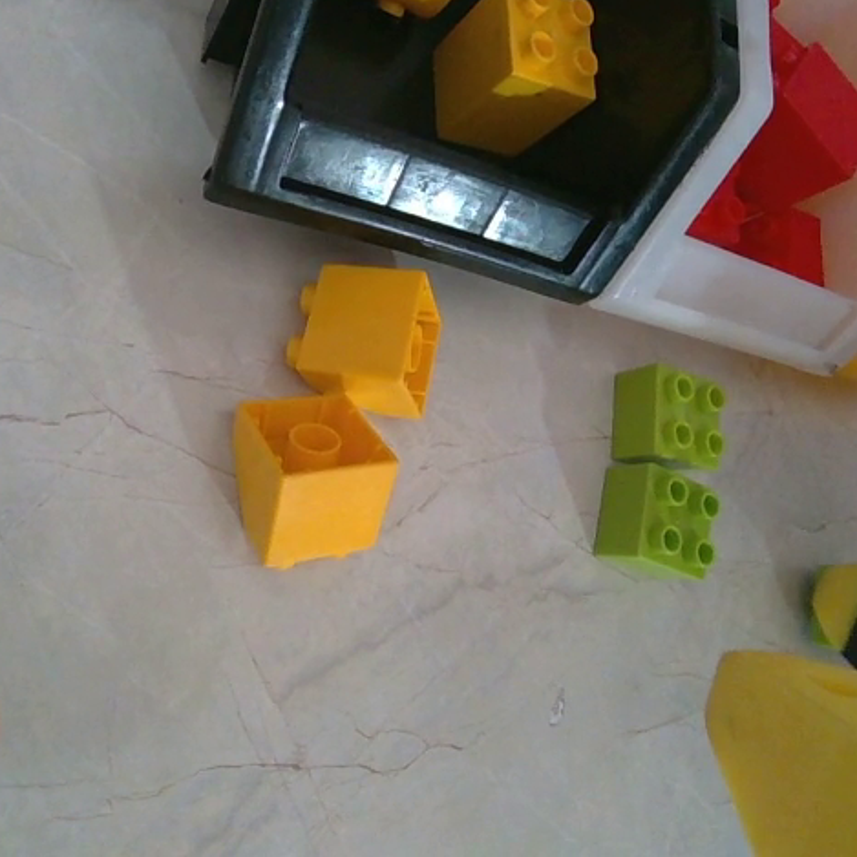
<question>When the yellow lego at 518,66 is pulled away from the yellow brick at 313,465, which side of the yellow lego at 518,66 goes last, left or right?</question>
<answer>Left.</answer>
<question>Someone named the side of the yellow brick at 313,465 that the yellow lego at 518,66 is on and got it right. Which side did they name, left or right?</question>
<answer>Right.</answer>
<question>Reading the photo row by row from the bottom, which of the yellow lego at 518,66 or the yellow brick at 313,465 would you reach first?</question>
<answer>The yellow brick.</answer>
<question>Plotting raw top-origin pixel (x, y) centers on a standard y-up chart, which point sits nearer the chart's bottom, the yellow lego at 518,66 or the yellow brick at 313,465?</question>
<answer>The yellow lego.</answer>
